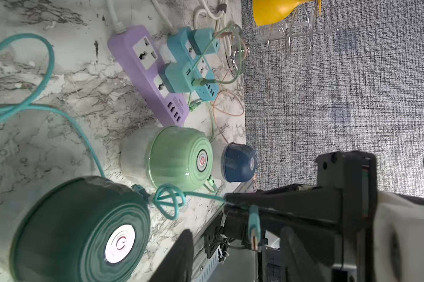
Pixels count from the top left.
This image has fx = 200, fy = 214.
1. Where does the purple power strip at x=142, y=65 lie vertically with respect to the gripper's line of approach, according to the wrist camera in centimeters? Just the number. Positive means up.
3.1
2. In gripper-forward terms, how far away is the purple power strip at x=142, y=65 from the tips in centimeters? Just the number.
22.0
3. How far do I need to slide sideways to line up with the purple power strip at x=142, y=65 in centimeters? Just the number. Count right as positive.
-12.6
